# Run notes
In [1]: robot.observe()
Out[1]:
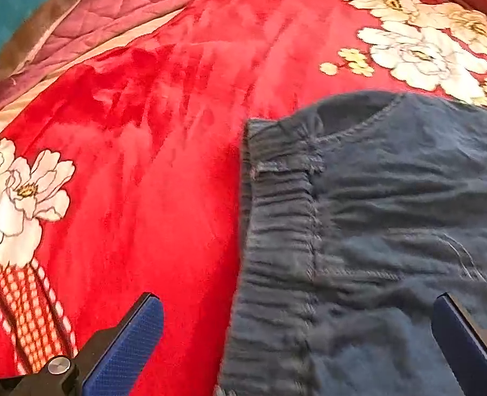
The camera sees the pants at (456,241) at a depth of 16 centimeters.
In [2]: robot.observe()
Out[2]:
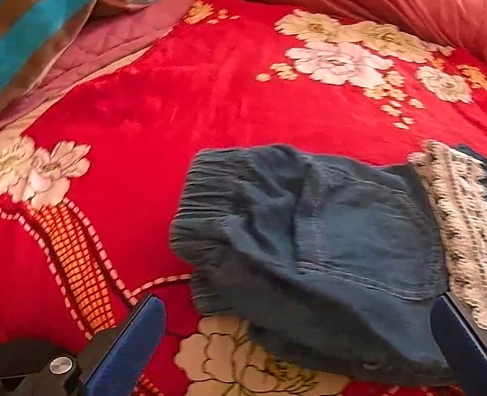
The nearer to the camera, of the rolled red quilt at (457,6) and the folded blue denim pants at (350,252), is the folded blue denim pants.
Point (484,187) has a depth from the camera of 24 centimeters.
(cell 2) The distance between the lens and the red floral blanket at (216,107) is 35 centimeters.
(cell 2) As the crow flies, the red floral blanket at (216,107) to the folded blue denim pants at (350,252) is 23 centimeters.
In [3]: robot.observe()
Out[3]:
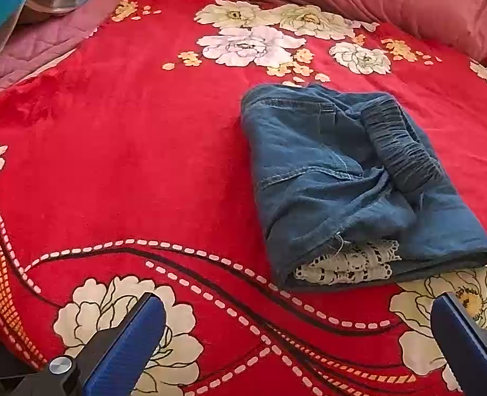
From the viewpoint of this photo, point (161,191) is 26 centimeters away.
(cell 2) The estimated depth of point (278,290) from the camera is 16 centimeters.
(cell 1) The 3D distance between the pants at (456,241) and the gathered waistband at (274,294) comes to 11 centimeters.
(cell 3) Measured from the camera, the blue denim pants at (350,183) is 20 centimeters away.
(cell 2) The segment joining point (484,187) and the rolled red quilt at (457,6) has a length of 52 centimeters.
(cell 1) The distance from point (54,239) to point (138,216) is 6 centimeters.
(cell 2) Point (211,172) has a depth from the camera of 20 centimeters.
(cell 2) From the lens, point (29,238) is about 22 centimeters away.
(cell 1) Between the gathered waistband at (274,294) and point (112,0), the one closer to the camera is the gathered waistband at (274,294).
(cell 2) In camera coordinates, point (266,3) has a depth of 68 centimeters.
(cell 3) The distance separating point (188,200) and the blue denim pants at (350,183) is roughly 12 centimeters.
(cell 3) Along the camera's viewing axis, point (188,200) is 25 centimeters out.
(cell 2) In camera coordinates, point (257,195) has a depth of 19 centimeters.
